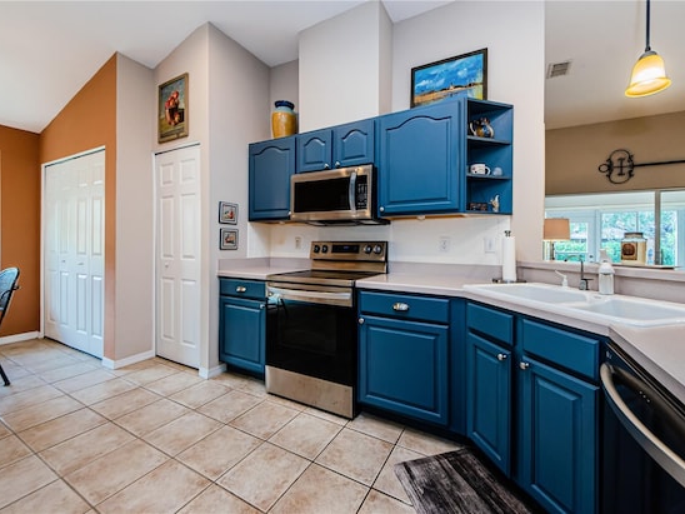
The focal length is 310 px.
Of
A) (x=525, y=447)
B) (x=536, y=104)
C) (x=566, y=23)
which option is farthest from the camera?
(x=566, y=23)

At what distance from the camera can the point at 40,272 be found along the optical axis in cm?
379

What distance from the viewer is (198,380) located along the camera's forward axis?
2643 millimetres

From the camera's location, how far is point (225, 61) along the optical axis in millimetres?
2815

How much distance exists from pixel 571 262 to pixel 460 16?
199 centimetres

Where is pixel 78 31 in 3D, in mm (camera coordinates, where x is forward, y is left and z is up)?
(2690, 2270, 1933)

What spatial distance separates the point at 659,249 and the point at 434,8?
4.18m

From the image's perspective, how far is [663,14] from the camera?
2.40 metres

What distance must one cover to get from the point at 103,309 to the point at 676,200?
267 inches

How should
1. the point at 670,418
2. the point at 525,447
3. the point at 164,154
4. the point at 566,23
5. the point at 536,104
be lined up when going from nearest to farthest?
1. the point at 670,418
2. the point at 525,447
3. the point at 536,104
4. the point at 566,23
5. the point at 164,154

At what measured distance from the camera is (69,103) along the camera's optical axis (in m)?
3.35

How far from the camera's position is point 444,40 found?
243 cm

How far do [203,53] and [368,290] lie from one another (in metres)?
2.51

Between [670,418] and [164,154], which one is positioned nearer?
[670,418]

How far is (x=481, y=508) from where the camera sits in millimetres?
1365

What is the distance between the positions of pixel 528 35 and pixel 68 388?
14.2 feet

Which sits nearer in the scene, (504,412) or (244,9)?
(504,412)

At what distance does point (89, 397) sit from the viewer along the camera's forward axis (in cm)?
235

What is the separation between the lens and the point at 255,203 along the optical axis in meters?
2.95

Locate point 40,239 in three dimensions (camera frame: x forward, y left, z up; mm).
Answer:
(3794, 3651, 212)

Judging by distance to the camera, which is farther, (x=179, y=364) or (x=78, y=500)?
(x=179, y=364)

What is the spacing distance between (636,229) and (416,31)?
413 cm

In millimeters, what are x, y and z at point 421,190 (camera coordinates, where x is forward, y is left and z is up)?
(2132, -546, 455)
